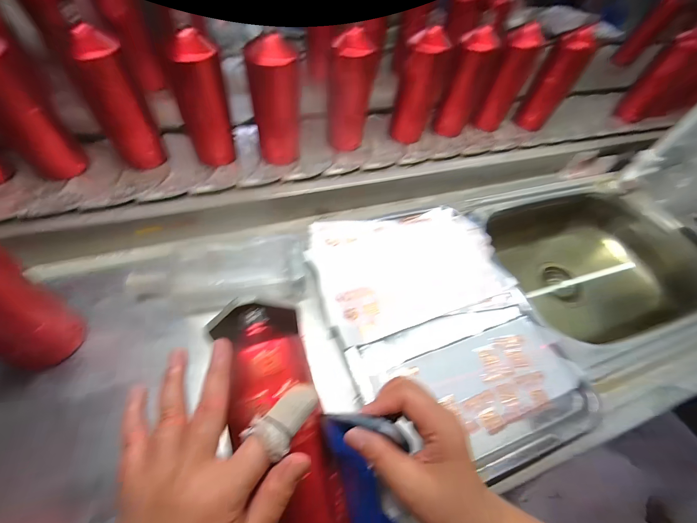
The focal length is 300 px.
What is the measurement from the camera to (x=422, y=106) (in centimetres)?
59.3

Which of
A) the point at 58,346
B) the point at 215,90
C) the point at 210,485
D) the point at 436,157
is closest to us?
the point at 210,485

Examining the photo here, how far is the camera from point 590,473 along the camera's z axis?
89.3 cm

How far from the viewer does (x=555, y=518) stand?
0.884 m

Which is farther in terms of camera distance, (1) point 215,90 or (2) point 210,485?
(1) point 215,90

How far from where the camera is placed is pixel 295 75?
480mm

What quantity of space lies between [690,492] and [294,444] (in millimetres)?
1196

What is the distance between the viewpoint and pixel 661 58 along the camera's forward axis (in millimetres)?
723

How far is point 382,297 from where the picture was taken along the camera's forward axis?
0.449m

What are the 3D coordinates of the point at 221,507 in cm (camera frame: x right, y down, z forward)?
(-7.5, 14.6, 18.0)

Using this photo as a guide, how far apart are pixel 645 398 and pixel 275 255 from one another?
0.532 m

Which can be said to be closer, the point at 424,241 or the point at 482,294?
the point at 482,294

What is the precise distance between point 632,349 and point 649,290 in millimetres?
291

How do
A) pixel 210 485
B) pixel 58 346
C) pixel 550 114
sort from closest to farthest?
pixel 210 485 → pixel 58 346 → pixel 550 114

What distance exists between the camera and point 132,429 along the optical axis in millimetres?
210

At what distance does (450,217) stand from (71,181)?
64.3 centimetres

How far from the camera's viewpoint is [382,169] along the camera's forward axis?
23.52 inches

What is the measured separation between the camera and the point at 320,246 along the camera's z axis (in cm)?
47.9

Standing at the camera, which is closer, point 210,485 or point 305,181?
point 210,485

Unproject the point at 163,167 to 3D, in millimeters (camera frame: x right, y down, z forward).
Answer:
(-329, -167, 538)

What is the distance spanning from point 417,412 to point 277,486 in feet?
0.354

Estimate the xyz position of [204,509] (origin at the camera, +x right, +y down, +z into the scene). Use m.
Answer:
(-0.084, 0.144, 0.176)

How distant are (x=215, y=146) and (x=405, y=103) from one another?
14.44 inches
